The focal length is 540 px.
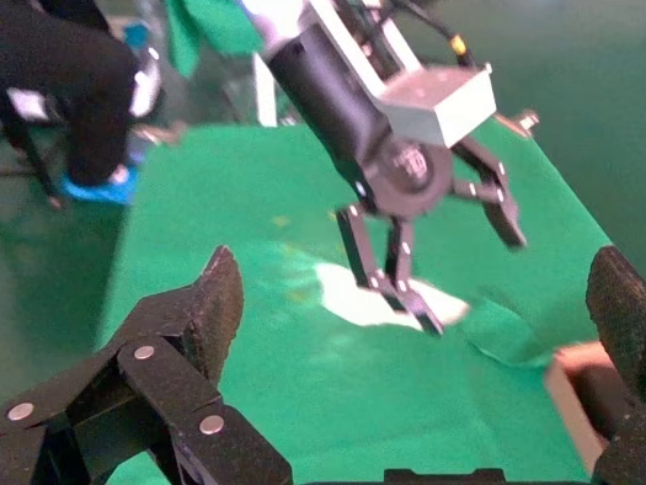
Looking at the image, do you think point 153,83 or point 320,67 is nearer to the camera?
point 320,67

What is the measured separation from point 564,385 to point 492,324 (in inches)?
3.99

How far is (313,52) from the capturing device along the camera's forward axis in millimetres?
316

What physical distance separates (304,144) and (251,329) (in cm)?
34.6

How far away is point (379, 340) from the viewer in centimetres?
54.6

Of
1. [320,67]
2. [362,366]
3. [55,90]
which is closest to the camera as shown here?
[320,67]

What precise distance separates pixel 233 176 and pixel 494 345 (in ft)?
1.359

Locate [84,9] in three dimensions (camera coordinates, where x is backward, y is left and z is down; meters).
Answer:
(-1.698, 0.728, -0.717)

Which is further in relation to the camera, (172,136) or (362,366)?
(172,136)

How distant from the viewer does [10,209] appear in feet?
6.065

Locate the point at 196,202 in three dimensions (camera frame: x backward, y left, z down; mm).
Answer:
(-710, 161, -52)

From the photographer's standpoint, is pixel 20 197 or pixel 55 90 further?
pixel 20 197

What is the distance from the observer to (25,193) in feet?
6.273

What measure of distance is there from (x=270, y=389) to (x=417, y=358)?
0.476 feet

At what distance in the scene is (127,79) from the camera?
5.036 ft

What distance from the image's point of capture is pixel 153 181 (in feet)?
2.440

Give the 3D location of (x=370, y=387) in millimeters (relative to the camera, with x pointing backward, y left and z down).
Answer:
(-506, -46, 136)

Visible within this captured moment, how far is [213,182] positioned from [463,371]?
416 mm

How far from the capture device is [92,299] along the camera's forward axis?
5.136 ft

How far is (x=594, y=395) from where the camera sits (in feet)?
1.487

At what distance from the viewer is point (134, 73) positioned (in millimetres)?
1551

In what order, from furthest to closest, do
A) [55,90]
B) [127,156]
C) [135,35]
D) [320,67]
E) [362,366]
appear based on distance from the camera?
[135,35] > [127,156] > [55,90] > [362,366] > [320,67]

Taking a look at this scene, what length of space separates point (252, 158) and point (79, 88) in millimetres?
920
